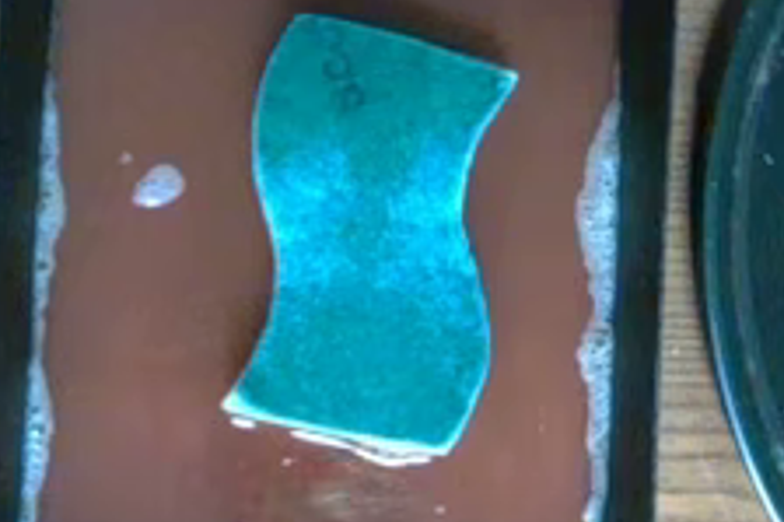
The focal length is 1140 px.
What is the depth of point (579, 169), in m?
0.35
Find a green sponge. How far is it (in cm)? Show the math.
Position in the image: (379, 103)
Edges: (350, 448), (395, 33)
Size in pixels = √((395 - 350)² + (448 - 33)²) = 417 px
True size ≈ 11.9 cm
Distance = focal length · true size / size in pixels = 1140 · 11.9 / 417 = 32.5 cm
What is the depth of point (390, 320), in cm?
32.5
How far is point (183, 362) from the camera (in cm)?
33.8
